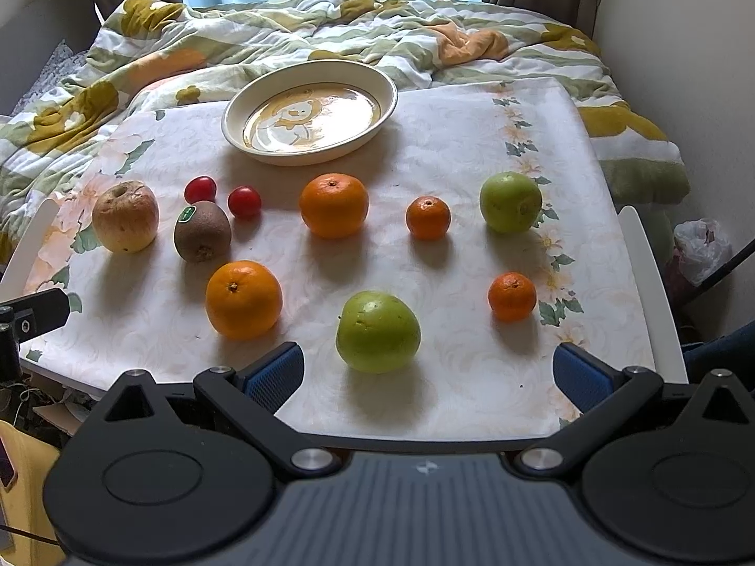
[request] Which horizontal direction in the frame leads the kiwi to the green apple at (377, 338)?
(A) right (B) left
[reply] (A) right
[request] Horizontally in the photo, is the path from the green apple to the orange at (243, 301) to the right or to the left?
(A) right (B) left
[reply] (B) left
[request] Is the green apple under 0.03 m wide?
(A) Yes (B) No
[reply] (B) No
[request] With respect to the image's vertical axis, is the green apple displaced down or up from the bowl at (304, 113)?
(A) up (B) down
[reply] (B) down
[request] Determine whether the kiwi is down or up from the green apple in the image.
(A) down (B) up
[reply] (B) up
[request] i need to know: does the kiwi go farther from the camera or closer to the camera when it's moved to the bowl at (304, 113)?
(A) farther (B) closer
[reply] (A) farther
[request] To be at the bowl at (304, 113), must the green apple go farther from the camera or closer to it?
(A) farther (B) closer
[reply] (A) farther
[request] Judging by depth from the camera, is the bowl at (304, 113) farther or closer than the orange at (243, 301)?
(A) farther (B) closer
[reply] (A) farther
